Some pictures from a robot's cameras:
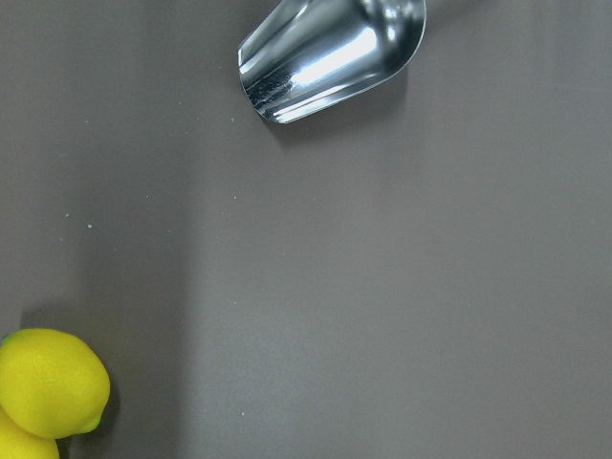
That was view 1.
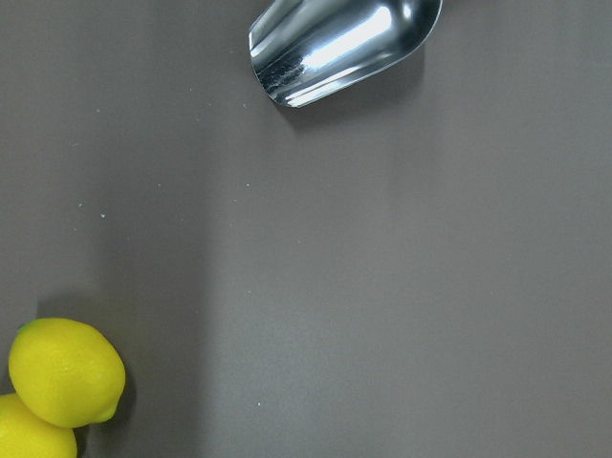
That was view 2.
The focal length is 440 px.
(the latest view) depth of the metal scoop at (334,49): 33.1 cm
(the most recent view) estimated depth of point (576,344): 37.2 cm
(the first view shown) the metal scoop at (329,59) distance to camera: 34.1 cm
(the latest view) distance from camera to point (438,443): 37.4 cm
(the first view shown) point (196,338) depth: 36.7 cm
